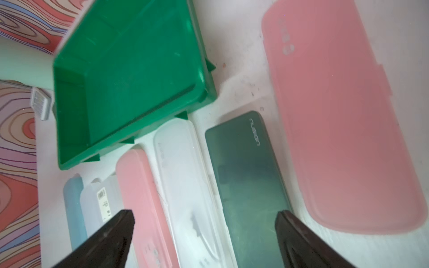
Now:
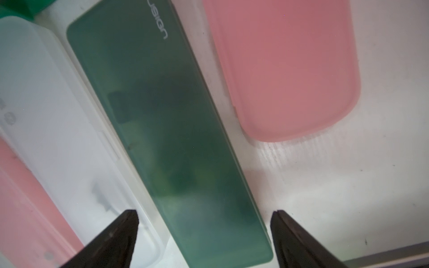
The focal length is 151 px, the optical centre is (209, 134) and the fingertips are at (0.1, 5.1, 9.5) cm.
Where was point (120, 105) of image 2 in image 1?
[224, 175]
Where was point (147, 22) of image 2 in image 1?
[248, 135]
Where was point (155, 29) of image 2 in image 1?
[253, 139]
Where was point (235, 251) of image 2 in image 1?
out of view
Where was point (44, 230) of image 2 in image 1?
[159, 233]
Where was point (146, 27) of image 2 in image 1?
[247, 138]
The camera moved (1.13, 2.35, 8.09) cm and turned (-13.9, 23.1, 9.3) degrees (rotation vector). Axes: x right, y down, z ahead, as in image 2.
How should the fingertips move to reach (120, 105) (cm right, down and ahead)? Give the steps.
Same point in image 1: (224, 175)
Lens distortion: small
Corrected for the turn = (224, 175) rotated by (13.9, -23.1, -9.3) degrees = (166, 140)
Parallax in x = 166 - 120 = 46 px
Pixels from centre = 166 - 209 = -43 px
Depth = (focal length × move right - pixels from centre × move ahead) / parallax = (151 × 1.13 - (-43) × 8.09) / 46 = (170.63 - (-347.87)) / 46 = 518.5 / 46 = 11.3 cm
Right of the camera ≈ -6.7 cm
Down from the camera ≈ -2.0 cm
Offset = (right, down, depth) - fingertips = (-6.7, -2.0, 11.3) - (0.1, 5.1, 9.5) = (-6.8, -7.1, 1.8) cm
If I closed now, would that point be between the fingertips? no
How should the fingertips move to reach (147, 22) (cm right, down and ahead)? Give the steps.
Same point in image 1: (248, 135)
Lens distortion: small, but non-square pixels can throw off triangulation
Estimated depth ≈ 9.8 cm
Right of the camera ≈ -4.0 cm
Down from the camera ≈ -6.8 cm
Offset = (right, down, depth) - fingertips = (-4.0, -6.8, 9.8) - (0.1, 5.1, 9.5) = (-4.1, -11.9, 0.3) cm
If I closed now, would that point be between the fingertips? no
